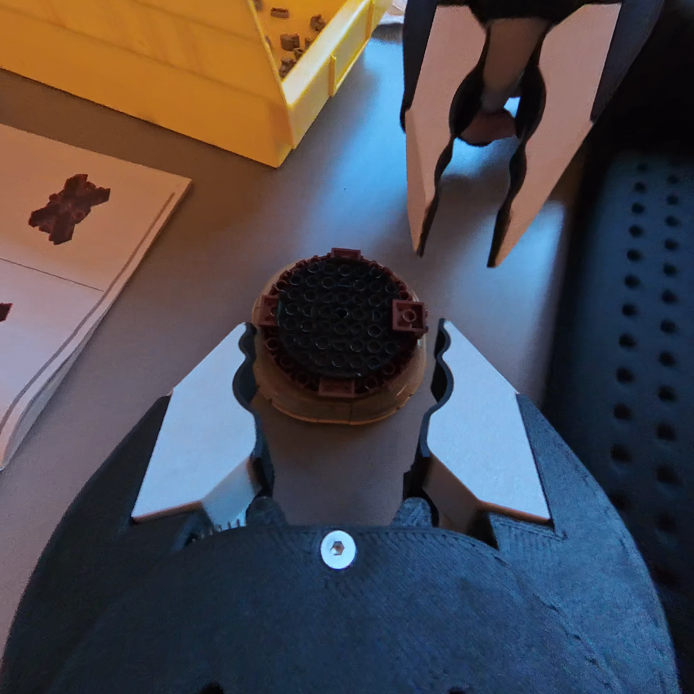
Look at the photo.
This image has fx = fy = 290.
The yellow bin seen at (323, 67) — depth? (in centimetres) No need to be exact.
18 centimeters.
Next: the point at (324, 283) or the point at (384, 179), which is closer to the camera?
The point at (324, 283).
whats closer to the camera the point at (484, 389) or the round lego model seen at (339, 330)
The point at (484, 389).
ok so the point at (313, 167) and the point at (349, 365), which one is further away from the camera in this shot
The point at (313, 167).
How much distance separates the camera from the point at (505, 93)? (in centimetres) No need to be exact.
17 centimeters.
